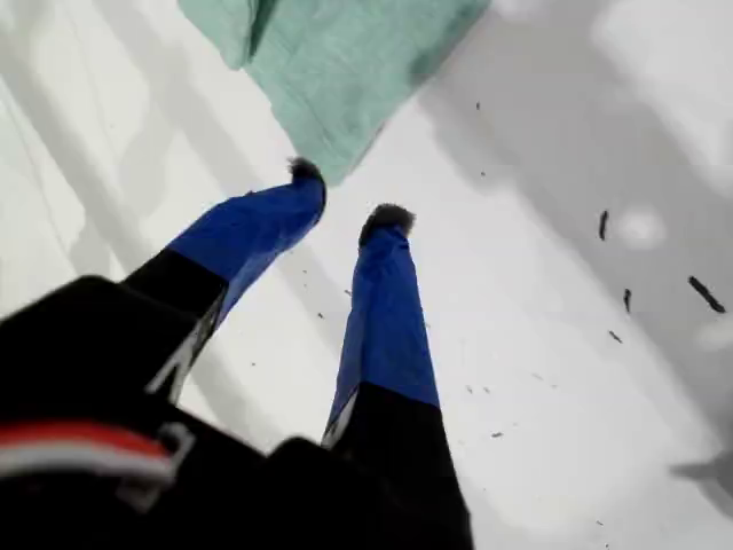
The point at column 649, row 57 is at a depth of 7.3 inches.
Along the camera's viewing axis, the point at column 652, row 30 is 7.2 inches out.
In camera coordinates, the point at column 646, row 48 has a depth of 7.3 inches.
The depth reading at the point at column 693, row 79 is 7.1 inches.
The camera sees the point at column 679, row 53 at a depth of 7.1 inches.
